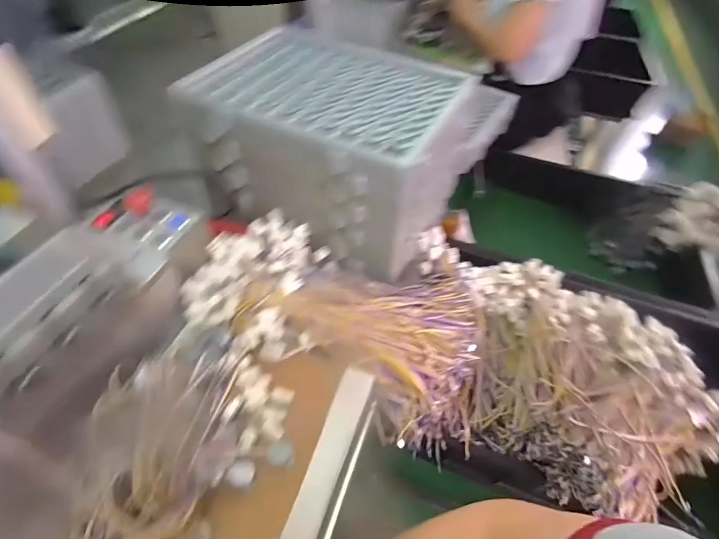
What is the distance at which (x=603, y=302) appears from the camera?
77.0cm

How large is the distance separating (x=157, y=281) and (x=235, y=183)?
257 millimetres

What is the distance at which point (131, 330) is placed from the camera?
43.7 centimetres

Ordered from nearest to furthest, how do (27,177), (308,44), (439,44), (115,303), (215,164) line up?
(115,303) → (27,177) → (215,164) → (308,44) → (439,44)

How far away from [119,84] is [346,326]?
157.3 cm

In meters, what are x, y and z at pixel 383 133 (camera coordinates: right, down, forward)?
(0.034, -0.192, 0.546)

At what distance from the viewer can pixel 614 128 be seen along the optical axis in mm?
2282

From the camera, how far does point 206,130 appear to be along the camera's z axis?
0.581 meters

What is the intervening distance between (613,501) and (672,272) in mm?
935

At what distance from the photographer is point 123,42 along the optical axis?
57.93 inches

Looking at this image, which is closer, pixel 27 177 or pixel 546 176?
pixel 27 177

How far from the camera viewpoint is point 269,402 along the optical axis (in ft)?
1.505

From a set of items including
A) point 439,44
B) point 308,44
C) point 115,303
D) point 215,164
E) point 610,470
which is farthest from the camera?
point 439,44

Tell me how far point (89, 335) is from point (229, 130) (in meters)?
0.337

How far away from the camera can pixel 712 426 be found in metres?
0.629

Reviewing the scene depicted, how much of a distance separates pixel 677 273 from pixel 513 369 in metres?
0.765

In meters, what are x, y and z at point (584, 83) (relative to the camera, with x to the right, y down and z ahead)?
(1.033, -0.855, 1.775)

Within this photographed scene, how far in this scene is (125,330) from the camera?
42.9 centimetres

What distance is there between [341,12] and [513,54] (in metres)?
0.496

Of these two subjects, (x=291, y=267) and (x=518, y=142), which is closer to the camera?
(x=291, y=267)

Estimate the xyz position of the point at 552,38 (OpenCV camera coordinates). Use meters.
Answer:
(0.525, -0.628, 1.047)

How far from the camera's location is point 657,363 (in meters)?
0.675

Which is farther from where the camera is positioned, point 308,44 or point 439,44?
point 439,44
